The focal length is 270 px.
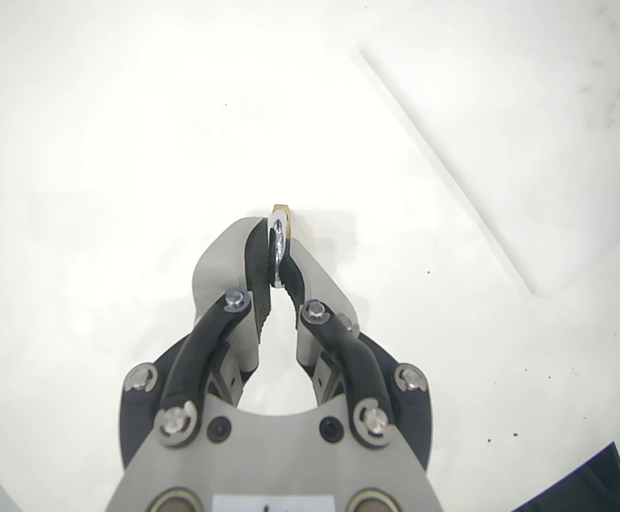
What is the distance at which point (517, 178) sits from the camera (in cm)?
17.4

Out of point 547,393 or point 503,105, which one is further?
point 547,393

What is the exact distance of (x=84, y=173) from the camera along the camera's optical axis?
0.15 m

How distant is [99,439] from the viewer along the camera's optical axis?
0.18 meters

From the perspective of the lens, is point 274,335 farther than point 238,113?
Yes

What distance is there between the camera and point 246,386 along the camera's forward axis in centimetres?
18.2

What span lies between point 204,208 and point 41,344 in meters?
0.16

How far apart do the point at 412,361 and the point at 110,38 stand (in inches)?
11.45

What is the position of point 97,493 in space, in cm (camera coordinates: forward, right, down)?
(18.9, -17.0, 19.3)

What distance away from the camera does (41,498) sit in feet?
0.62

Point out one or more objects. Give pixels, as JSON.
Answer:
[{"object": "brass padlock", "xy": [282, 208]}]

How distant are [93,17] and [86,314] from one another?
7.86 inches

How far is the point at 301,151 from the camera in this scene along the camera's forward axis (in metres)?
0.16

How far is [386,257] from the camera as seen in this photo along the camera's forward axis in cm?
17.6

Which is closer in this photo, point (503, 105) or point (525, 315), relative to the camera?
point (503, 105)

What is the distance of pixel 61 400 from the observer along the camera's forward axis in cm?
17.6

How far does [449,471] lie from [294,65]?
0.30 metres

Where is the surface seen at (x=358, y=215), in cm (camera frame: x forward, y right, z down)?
(17.1, 3.0, -2.6)
